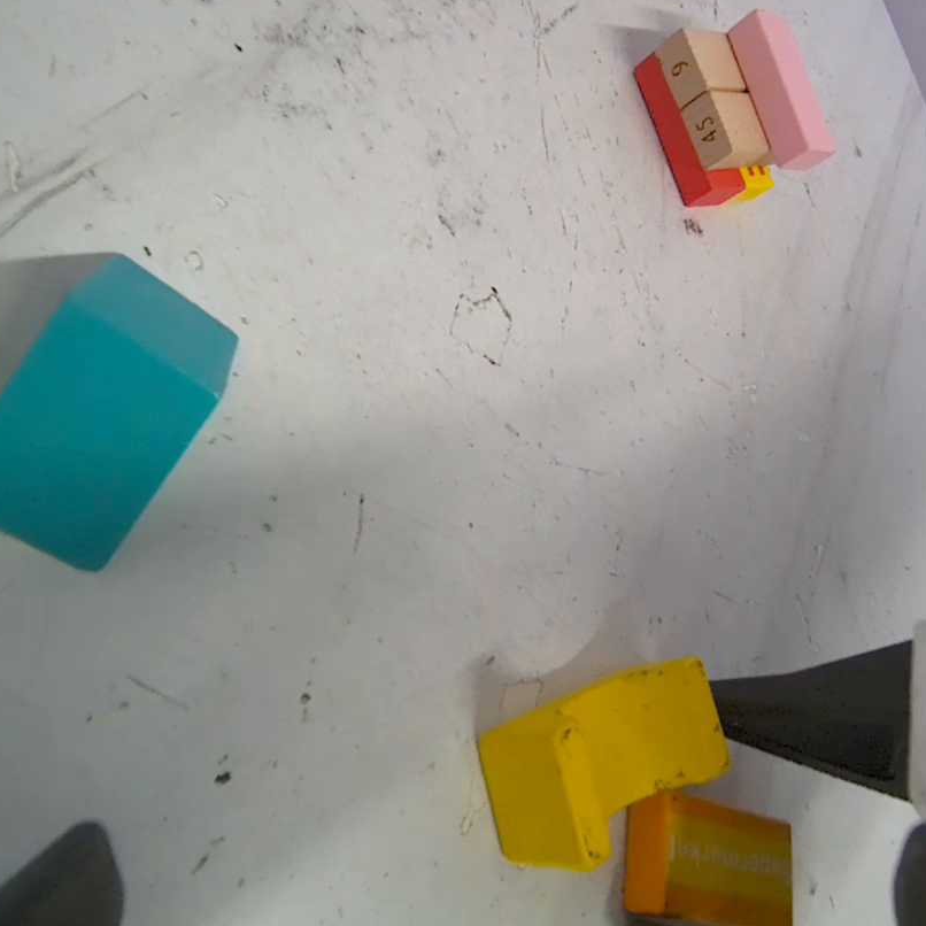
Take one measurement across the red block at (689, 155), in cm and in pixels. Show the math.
True size: about 5.7 cm
Opposite edges: (640, 90), (724, 202)
Size in the image = sqrt((724 - 640)^2 + (202 - 90)^2) = 140 px
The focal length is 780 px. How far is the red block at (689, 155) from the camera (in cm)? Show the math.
Distance from the camera = focal length * true size / size in the image = 780 * 5.7 / 140 = 31.8 cm
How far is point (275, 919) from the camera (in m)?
0.151
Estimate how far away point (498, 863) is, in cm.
18.6
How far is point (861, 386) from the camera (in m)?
0.391
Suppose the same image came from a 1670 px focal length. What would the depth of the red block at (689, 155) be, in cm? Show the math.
Distance from the camera = focal length * true size / size in the image = 1670 * 5.7 / 140 = 68.0 cm
